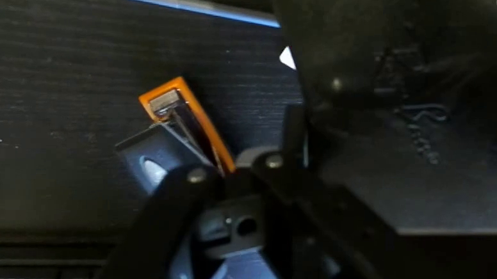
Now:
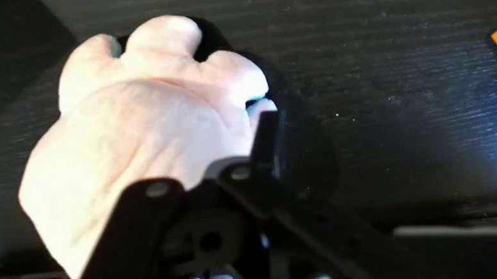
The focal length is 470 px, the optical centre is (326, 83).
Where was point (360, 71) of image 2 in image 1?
[24, 105]
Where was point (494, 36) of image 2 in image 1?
[141, 98]
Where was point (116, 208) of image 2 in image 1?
on the gripper
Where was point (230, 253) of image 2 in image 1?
on the gripper
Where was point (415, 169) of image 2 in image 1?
[76, 198]
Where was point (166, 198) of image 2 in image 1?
on the gripper
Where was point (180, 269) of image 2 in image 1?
on the gripper
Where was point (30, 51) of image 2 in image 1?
out of view
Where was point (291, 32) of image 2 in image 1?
out of view
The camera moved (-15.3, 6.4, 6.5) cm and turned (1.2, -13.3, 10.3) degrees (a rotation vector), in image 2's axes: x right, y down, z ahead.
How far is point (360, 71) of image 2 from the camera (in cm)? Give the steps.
In image 1: (24, 105)
Lens distortion: small
Corrected for the turn = (24, 105) rotated by (-1.2, 13.3, -10.3) degrees = (168, 151)
Parallax in x = 168 − 360 = -192 px
Pixels from centre = 168 − 326 = -158 px
Depth = (focal length × move right − pixels from centre × move ahead) ÷ parallax = (470 × (-15.3) − (-158) × 6.5) ÷ (-192) = (-7191 − (-1027)) ÷ (-192) = -6164 ÷ (-192) = 32.1 cm
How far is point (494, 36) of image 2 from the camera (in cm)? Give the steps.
In image 1: (141, 98)
Lens distortion: small
Corrected for the turn = (141, 98) rotated by (-1.2, 13.3, -10.3) degrees = (264, 128)
Parallax in x = 264 − 494 = -230 px
Pixels from centre = 264 − 326 = -62 px
Depth = (focal length × move right − pixels from centre × move ahead) ÷ parallax = (470 × (-15.3) − (-62) × 6.5) ÷ (-230) = (-7191 − (-403)) ÷ (-230) = -6788 ÷ (-230) = 29.5 cm
